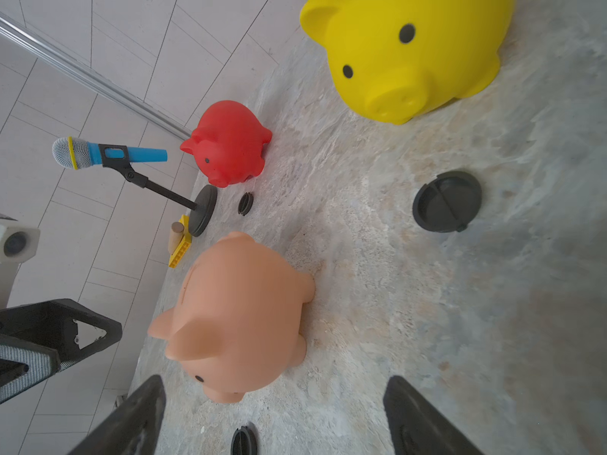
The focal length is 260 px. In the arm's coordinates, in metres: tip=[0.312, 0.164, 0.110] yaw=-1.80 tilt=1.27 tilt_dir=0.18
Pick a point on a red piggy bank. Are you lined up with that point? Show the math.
Red piggy bank: pixel (228, 139)
Spot straight below the gripper: (411, 403)
Gap right in the image ≈ -0.135 m
Gap up in the image ≈ 0.305 m
Image right, in the arm's axes = (cos(yaw), sin(yaw)) = (cos(-1.80), sin(-1.80)) = (-0.227, -0.974)
Image up, in the arm's axes = (-sin(yaw), cos(yaw)) = (0.974, -0.227)
Move = gap right * image right + gap up * image up = -0.135 * (-0.227, -0.974) + 0.305 * (0.974, -0.227) = (0.328, 0.062) m
New position = tip + move = (0.312, 0.164) + (0.328, 0.062) = (0.640, 0.226) m
Distance to move = sqrt(0.328^2 + 0.062^2) = 0.334 m
Lined up (within 0.02 m)? 0.334 >= 0.02, so no
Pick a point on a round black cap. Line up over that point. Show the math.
Round black cap: pixel (446, 206)
Spot straight below the gripper: (411, 403)
Gap right in the image ≈ 0.056 m
Gap up in the image ≈ 0.095 m
Image right, in the arm's axes = (cos(yaw), sin(yaw)) = (cos(-1.80), sin(-1.80)) = (-0.227, -0.974)
Image up, in the arm's axes = (-sin(yaw), cos(yaw)) = (0.974, -0.227)
Move = gap right * image right + gap up * image up = 0.056 * (-0.227, -0.974) + 0.095 * (0.974, -0.227) = (0.080, -0.076) m
New position = tip + move = (0.312, 0.164) + (0.080, -0.076) = (0.392, 0.088) m
Distance to move = sqrt(0.080^2 + (-0.076)^2) = 0.110 m
Lined up to begin with (within 0.02 m)? 0.110 >= 0.02, so no
